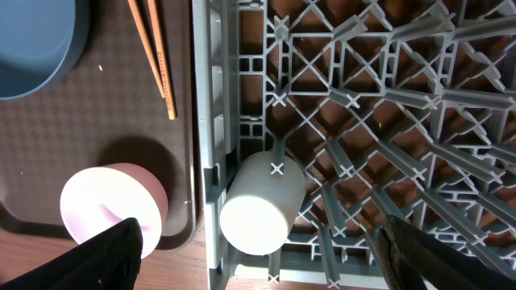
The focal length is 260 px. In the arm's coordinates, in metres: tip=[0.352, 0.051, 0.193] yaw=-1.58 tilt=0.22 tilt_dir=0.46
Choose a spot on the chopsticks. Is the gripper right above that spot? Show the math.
Chopsticks: at (164, 60)
Going straight down, the gripper lands at: (274, 135)
Gap right in the image: about -0.118 m
Gap up in the image: about 0.077 m
Image right, in the arm's axes = (cos(yaw), sin(yaw)) = (cos(-1.58), sin(-1.58)) = (-0.009, -1.000)
Image up, in the arm's axes = (-sin(yaw), cos(yaw)) = (1.000, -0.009)
Move = gap right * image right + gap up * image up = -0.118 * (-0.009, -1.000) + 0.077 * (1.000, -0.009) = (0.078, 0.117) m
Target = tip + move = (0.352, 0.051) + (0.078, 0.117) = (0.430, 0.168) m
Length of the move = sqrt(0.078^2 + 0.117^2) = 0.141 m
Lined up (within 0.02 m)? 0.141 >= 0.02, so no
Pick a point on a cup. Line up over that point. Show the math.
Cup: at (258, 205)
Going straight down, the gripper lands at: (274, 135)
Gap right in the image: about -0.010 m
Gap up in the image: about -0.040 m
Image right, in the arm's axes = (cos(yaw), sin(yaw)) = (cos(-1.58), sin(-1.58)) = (-0.009, -1.000)
Image up, in the arm's axes = (-sin(yaw), cos(yaw)) = (1.000, -0.009)
Move = gap right * image right + gap up * image up = -0.010 * (-0.009, -1.000) + (-0.040) * (1.000, -0.009) = (-0.040, 0.010) m
Target = tip + move = (0.352, 0.051) + (-0.040, 0.010) = (0.312, 0.061) m
Length of the move = sqrt((-0.040)^2 + 0.010^2) = 0.041 m
Lined up already (within 0.02 m)? 0.041 >= 0.02, so no
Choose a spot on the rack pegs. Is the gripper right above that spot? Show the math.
Rack pegs: at (401, 159)
Going straight down, the gripper lands at: (274, 135)
Gap right in the image: about 0.115 m
Gap up in the image: about -0.013 m
Image right, in the arm's axes = (cos(yaw), sin(yaw)) = (cos(-1.58), sin(-1.58)) = (-0.009, -1.000)
Image up, in the arm's axes = (-sin(yaw), cos(yaw)) = (1.000, -0.009)
Move = gap right * image right + gap up * image up = 0.115 * (-0.009, -1.000) + (-0.013) * (1.000, -0.009) = (-0.014, -0.115) m
Target = tip + move = (0.352, 0.051) + (-0.014, -0.115) = (0.338, -0.064) m
Length of the move = sqrt((-0.014)^2 + (-0.115)^2) = 0.116 m
Lined up (within 0.02 m)? 0.116 >= 0.02, so no
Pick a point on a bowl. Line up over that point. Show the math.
Bowl: at (109, 205)
Going straight down, the gripper lands at: (274, 135)
Gap right in the image: about -0.208 m
Gap up in the image: about -0.097 m
Image right, in the arm's axes = (cos(yaw), sin(yaw)) = (cos(-1.58), sin(-1.58)) = (-0.009, -1.000)
Image up, in the arm's axes = (-sin(yaw), cos(yaw)) = (1.000, -0.009)
Move = gap right * image right + gap up * image up = -0.208 * (-0.009, -1.000) + (-0.097) * (1.000, -0.009) = (-0.095, 0.209) m
Target = tip + move = (0.352, 0.051) + (-0.095, 0.209) = (0.257, 0.260) m
Length of the move = sqrt((-0.095)^2 + 0.209^2) = 0.230 m
Lined up already (within 0.02 m)? 0.230 >= 0.02, so no
